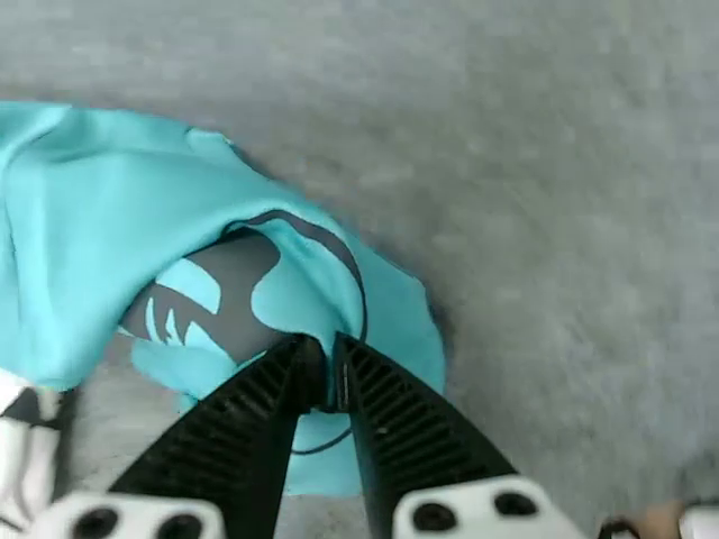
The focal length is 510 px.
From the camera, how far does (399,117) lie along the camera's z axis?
26.7cm

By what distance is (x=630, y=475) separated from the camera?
27.5 cm

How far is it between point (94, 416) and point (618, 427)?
0.914 feet

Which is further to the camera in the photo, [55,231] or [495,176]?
[495,176]

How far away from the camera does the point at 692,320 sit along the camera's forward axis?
27.3 cm

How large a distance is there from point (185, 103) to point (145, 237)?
140 mm

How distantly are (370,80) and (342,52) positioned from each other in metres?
0.020

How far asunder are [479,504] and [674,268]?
25.5cm

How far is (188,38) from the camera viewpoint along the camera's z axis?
0.265 meters

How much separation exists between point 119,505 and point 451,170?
9.03 inches

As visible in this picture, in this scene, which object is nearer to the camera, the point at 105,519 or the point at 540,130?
the point at 105,519

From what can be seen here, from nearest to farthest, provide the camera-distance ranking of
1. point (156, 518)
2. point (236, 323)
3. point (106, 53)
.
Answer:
point (156, 518)
point (236, 323)
point (106, 53)

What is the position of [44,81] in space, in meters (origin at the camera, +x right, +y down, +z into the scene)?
(-0.156, -0.094, 0.264)

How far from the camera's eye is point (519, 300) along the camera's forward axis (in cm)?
27.1

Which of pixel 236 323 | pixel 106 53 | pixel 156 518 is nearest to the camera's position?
pixel 156 518

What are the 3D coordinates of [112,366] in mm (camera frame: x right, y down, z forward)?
(-123, 54, 271)

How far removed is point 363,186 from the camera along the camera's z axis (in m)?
0.268

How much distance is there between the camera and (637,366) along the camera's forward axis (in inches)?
10.76

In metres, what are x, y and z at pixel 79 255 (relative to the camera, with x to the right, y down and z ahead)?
(-0.079, -0.002, 0.152)

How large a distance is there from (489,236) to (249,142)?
0.135 metres

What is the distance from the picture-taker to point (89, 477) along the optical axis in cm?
27.3

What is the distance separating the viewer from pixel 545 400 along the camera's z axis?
273mm

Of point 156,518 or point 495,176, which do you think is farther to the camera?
point 495,176
